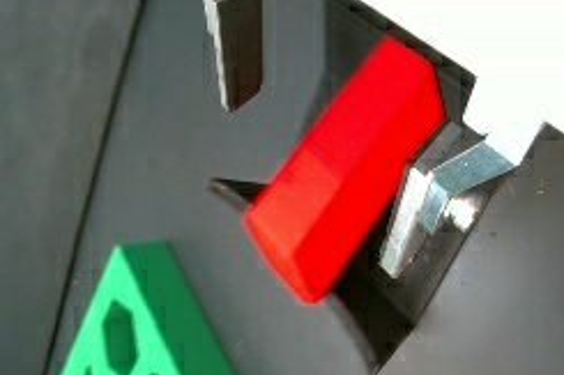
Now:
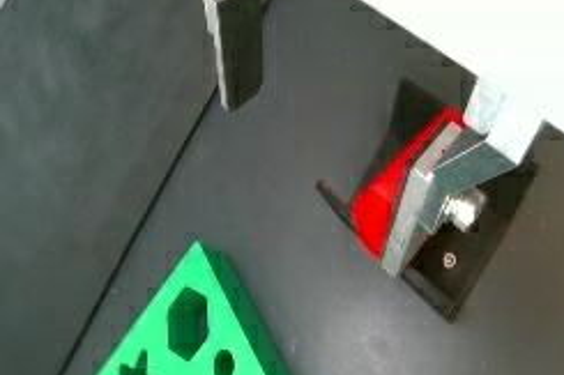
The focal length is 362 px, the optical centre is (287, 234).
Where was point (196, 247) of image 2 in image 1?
[117, 253]
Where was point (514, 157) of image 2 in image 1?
on the gripper
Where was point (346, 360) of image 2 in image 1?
[294, 369]
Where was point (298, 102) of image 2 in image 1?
hidden
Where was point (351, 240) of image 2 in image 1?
hidden
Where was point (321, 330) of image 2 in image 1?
[266, 332]
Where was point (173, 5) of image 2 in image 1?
out of view
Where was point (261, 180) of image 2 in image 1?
[191, 148]
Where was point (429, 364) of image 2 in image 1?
out of view
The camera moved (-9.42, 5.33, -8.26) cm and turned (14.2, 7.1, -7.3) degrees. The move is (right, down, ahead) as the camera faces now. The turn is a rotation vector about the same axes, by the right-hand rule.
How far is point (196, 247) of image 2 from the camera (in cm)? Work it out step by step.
Match in image 1: (117, 253)
Lens distortion: small
Corrected for the turn = (117, 253) rotated by (-14.2, -7.1, 7.3) degrees = (43, 323)
Parallax in x = 43 - 196 = -153 px
Pixels from centre = 43 - 287 = -244 px
Depth = (focal length * move right - pixels from centre * move ahead) / parallax = (362 * (-9.42) - (-244) * (-8.26)) / (-153) = (-3410.04 - 2015.44) / (-153) = -5425.48 / (-153) = 35.5 cm
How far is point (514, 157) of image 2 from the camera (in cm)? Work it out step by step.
Match in image 1: it moves with the camera, so can't triangulate
Depth ≈ 8.6 cm
